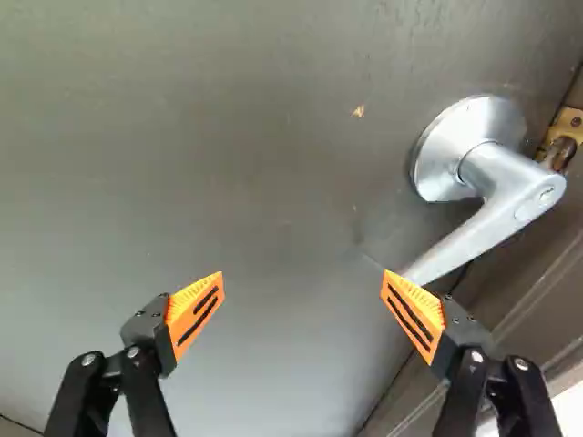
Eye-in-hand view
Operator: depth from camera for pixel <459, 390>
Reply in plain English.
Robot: Pixel <459, 390> lies at roughly 3 inches from the camera.
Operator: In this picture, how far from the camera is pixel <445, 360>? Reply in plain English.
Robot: In this image, the depth of pixel <445, 360> is roughly 4 inches.
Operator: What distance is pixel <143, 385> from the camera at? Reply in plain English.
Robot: Relative to the camera, pixel <143, 385> sits at a depth of 4 inches.
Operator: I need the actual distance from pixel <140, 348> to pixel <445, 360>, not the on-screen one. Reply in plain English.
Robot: Going straight from pixel <140, 348> to pixel <445, 360> covers 6 inches.
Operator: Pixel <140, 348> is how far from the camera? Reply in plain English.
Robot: As far as I can tell, pixel <140, 348> is 4 inches from the camera.
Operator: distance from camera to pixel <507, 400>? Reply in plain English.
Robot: In this image, the depth of pixel <507, 400> is roughly 4 inches.
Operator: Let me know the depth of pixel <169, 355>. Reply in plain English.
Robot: The camera is separated from pixel <169, 355> by 5 inches.
